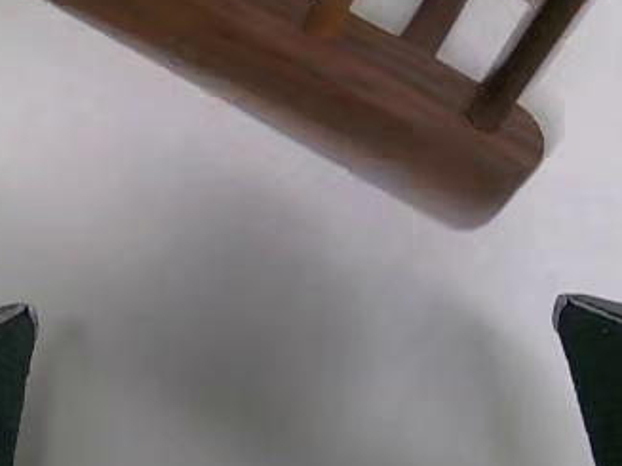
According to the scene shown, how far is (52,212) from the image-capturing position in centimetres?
13.2

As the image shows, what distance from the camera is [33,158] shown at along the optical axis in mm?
138

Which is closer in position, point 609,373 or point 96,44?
point 609,373

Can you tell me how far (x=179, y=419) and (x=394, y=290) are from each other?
5.0cm

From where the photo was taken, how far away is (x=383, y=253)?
0.492 ft

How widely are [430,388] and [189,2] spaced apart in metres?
0.098

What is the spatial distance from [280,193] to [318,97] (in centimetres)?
2.7

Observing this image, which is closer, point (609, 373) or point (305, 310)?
point (609, 373)

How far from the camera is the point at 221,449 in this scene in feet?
0.374

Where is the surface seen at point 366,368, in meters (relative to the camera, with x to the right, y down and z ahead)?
(0.009, 0.023, 0.131)

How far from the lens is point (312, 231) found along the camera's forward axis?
0.149 meters

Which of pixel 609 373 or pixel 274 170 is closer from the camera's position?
pixel 609 373

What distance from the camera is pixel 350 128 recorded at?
0.549 feet

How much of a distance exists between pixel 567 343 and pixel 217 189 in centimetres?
7.2

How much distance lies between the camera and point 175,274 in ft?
0.432

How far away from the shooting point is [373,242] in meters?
0.151

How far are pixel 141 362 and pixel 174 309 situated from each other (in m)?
0.012

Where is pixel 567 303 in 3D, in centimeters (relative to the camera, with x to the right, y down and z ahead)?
(3.4, 0.9, 10.4)

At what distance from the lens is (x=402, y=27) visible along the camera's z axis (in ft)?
0.659

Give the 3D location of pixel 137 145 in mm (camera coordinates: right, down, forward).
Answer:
(-35, -18, 149)
